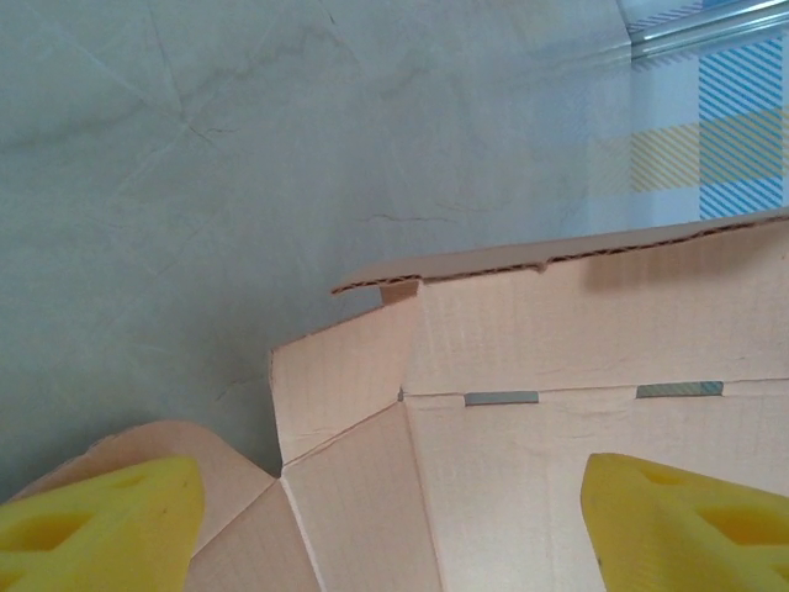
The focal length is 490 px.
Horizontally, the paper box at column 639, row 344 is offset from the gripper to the right.
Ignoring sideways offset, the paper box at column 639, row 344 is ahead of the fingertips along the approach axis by 3.1 cm.
